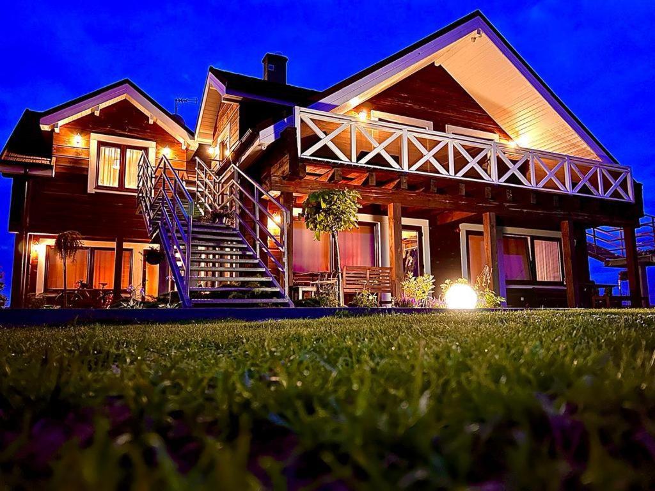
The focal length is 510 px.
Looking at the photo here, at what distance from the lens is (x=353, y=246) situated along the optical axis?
1504cm

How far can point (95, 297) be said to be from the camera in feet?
50.4

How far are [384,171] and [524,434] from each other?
1055cm

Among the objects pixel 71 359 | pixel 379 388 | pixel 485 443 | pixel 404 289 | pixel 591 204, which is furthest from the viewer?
pixel 591 204

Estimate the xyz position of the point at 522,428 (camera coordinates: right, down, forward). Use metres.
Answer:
(0.43, 0.41, 1.15)

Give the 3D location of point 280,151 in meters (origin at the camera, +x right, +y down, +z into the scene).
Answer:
(-1.02, -2.04, 11.08)

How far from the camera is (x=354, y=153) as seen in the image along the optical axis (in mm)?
10750

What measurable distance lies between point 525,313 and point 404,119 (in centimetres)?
930

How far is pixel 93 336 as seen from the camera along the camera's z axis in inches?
150

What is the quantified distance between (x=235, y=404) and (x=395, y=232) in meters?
10.4

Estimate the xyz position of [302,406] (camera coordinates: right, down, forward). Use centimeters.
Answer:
(-7, 44, 142)

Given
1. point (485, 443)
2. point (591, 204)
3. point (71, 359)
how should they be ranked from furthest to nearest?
point (591, 204) > point (71, 359) > point (485, 443)

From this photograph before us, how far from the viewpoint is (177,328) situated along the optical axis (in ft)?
16.3

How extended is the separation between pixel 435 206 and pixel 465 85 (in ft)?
16.9

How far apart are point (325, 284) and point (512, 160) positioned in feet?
24.4

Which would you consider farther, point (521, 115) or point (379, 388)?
point (521, 115)

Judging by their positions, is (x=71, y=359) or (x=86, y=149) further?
(x=86, y=149)

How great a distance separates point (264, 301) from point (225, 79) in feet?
24.9

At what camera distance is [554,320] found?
4.89 metres

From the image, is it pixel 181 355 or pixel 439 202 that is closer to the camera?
pixel 181 355

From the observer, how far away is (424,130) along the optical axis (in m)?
11.8

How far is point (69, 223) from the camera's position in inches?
572

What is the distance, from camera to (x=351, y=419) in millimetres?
1141
